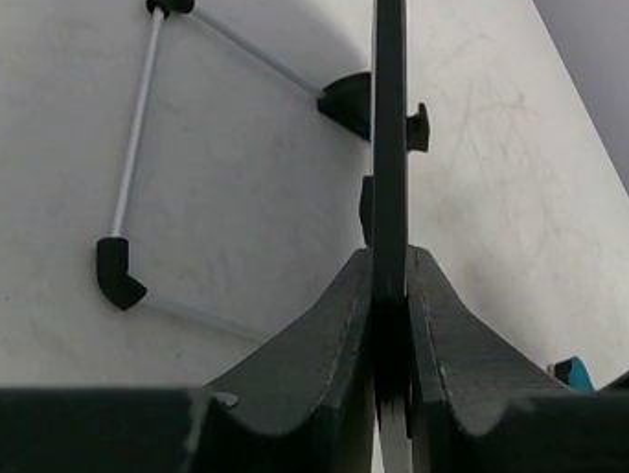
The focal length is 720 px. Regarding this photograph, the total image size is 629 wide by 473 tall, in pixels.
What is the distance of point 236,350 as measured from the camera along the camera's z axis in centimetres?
29.2

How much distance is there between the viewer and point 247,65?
0.364 meters

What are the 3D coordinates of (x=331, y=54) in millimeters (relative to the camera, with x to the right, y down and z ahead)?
(11, -109, 425)

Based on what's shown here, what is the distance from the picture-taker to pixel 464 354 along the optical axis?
0.089 metres

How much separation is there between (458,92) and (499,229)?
0.115 meters

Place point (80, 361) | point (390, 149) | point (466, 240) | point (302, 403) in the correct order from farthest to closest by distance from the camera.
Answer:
point (466, 240), point (80, 361), point (390, 149), point (302, 403)

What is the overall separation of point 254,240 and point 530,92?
1.460 feet

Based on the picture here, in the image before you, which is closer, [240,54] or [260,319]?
[260,319]

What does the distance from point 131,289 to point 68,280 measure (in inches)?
0.81

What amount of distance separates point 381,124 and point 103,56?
0.193 meters

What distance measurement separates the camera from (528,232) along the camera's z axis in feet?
1.783

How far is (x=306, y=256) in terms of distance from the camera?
343 millimetres

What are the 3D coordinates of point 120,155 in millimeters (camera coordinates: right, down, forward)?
(-74, -32, 285)

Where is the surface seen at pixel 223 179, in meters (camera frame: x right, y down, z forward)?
(-0.039, -0.025, 0.322)

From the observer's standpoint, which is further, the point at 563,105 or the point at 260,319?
the point at 563,105

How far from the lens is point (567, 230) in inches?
23.88

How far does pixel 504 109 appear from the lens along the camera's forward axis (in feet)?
1.991

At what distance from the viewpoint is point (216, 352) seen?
11.19 inches

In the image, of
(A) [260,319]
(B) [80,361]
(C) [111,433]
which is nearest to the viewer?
(C) [111,433]

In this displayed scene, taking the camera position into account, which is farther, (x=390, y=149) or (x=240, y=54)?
(x=240, y=54)

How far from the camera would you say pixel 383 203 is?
0.416ft

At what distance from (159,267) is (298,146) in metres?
0.119

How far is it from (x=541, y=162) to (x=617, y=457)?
62.6 cm
